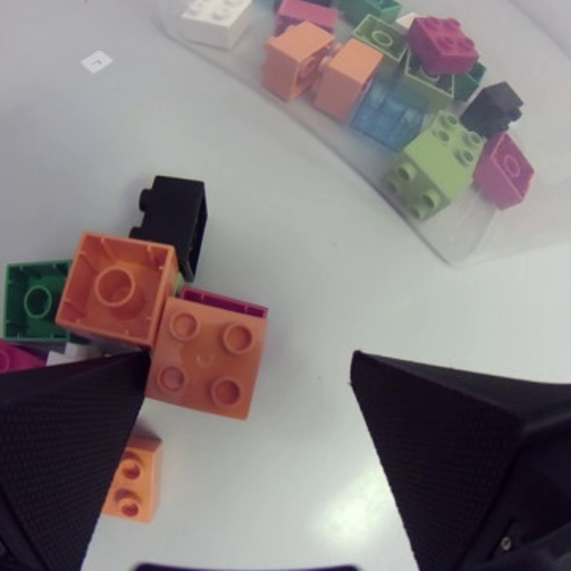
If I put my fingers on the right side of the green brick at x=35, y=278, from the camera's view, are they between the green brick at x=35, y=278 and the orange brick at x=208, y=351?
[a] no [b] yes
b
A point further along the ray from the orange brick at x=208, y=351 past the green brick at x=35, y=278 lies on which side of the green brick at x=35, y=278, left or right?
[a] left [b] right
a
